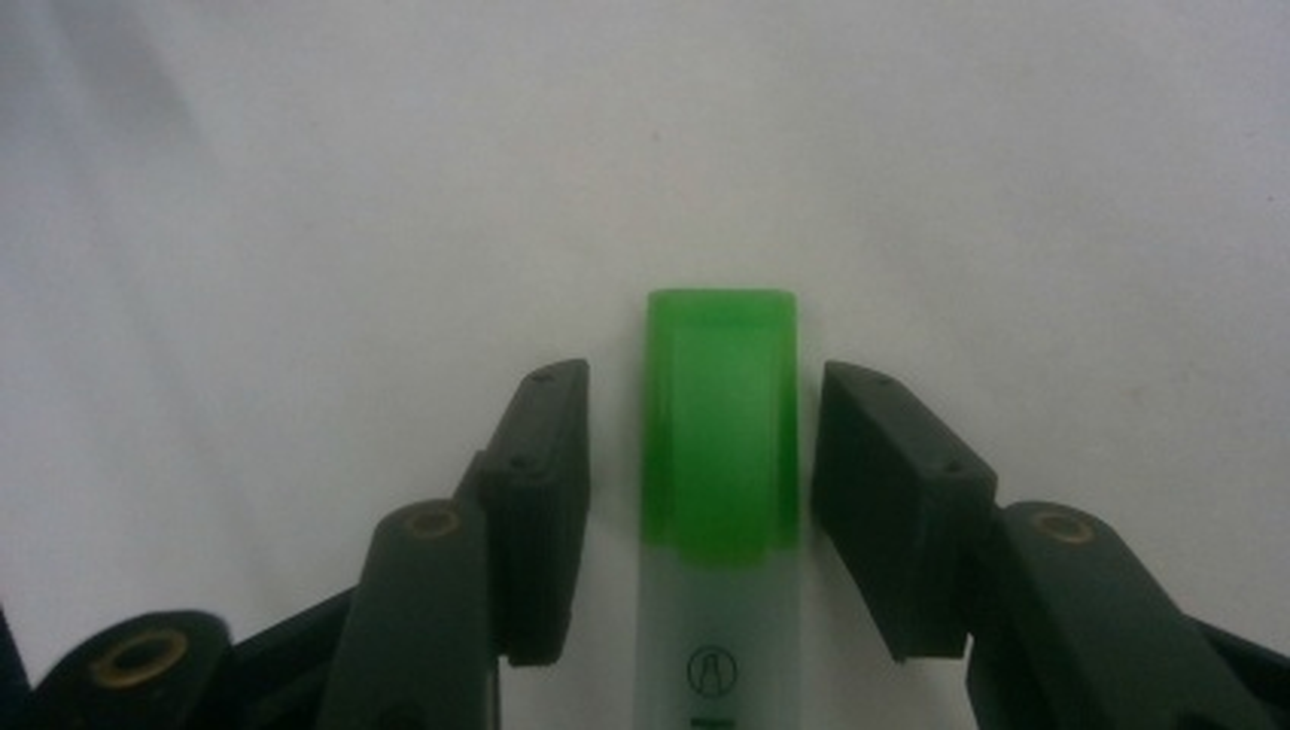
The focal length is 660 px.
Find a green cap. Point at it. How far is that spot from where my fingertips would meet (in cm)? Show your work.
Where the fingertips would meet: pixel (695, 415), depth ≈ 11.2 cm
Green cap: pixel (719, 506), depth ≈ 9.5 cm
Forward = object depth − fingertip depth = 9.5 − 11.2 = -1.7 cm
Right of the fingertips ≈ 0.2 cm
Down from the fingertips ≈ 1.2 cm
Distance = √(forward² + right² + down²) = √((-1.7)² + 0.2² + 1.2²) = 2.1 cm
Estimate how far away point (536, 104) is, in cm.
12.3
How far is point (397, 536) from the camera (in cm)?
6.5
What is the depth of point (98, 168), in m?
0.128
